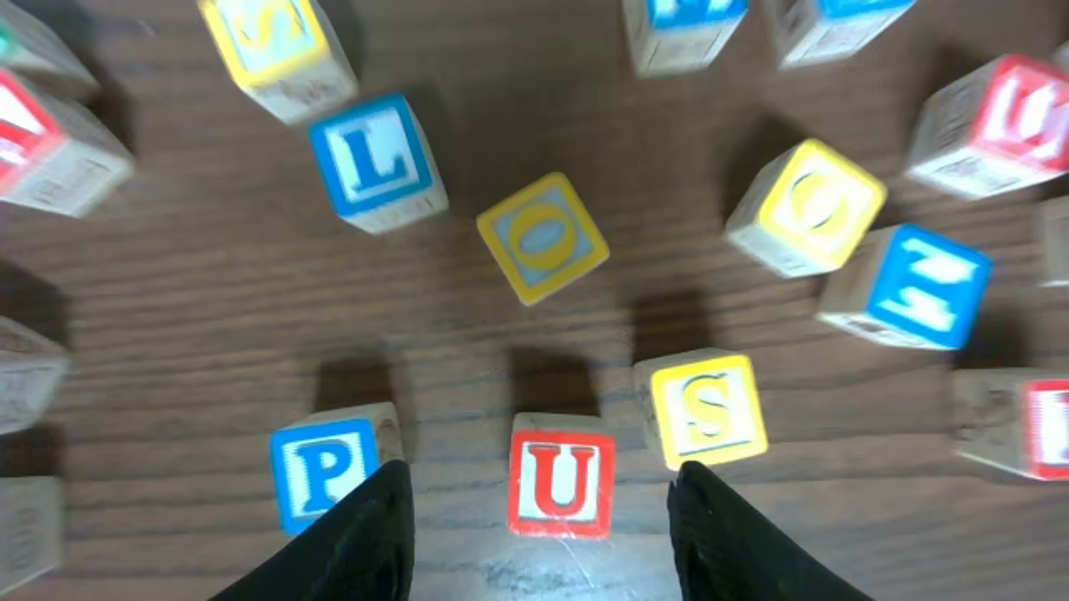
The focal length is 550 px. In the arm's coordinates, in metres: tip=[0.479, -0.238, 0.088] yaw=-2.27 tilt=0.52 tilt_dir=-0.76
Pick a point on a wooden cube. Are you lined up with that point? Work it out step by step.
Wooden cube: at (562, 456)
Spot straight below the gripper: (526, 432)
Gap right in the image ≈ 0.010 m
Gap up in the image ≈ -0.007 m
Image right, in the arm's axes = (cos(yaw), sin(yaw)) = (cos(-2.27), sin(-2.27)) = (-0.644, -0.765)
Image up, in the arm's axes = (-sin(yaw), cos(yaw)) = (0.765, -0.644)
Move = gap right × image right + gap up × image up = 0.010 × (-0.644, -0.765) + (-0.007) × (0.765, -0.644) = (-0.012, -0.003) m
Goal = tip + move = (0.479, -0.238) + (-0.012, -0.003) = (0.467, -0.241) m
Length of the move = √((-0.012)² + (-0.003)²) = 0.012 m
Lined up (within 0.02 m)? 0.012 < 0.02, so yes
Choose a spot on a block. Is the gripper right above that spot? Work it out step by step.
Block: at (540, 232)
Spot straight below the gripper: (526, 432)
Gap right in the image ≈ 0.003 m
Gap up in the image ≈ 0.057 m
Image right, in the arm's axes = (cos(yaw), sin(yaw)) = (cos(-2.27), sin(-2.27)) = (-0.644, -0.765)
Image up, in the arm's axes = (-sin(yaw), cos(yaw)) = (0.765, -0.644)
Move = gap right × image right + gap up × image up = 0.003 × (-0.644, -0.765) + 0.057 × (0.765, -0.644) = (0.042, -0.039) m
Goal = tip + move = (0.479, -0.238) + (0.042, -0.039) = (0.521, -0.277) m
Length of the move = √(0.042² + (-0.039)²) = 0.057 m
Lined up (within 0.02 m)? 0.057 ≥ 0.02, so no
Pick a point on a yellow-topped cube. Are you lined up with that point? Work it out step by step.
Yellow-topped cube: at (695, 386)
Spot straight below the gripper: (526, 432)
Gap right in the image ≈ 0.049 m
Gap up in the image ≈ 0.014 m
Image right, in the arm's axes = (cos(yaw), sin(yaw)) = (cos(-2.27), sin(-2.27)) = (-0.644, -0.765)
Image up, in the arm's axes = (-sin(yaw), cos(yaw)) = (0.765, -0.644)
Move = gap right × image right + gap up × image up = 0.049 × (-0.644, -0.765) + 0.014 × (0.765, -0.644) = (-0.021, -0.047) m
Goal = tip + move = (0.479, -0.238) + (-0.021, -0.047) = (0.458, -0.285) m
Length of the move = √((-0.021)² + (-0.047)²) = 0.051 m
Lined up (within 0.02 m)? 0.051 ≥ 0.02, so no
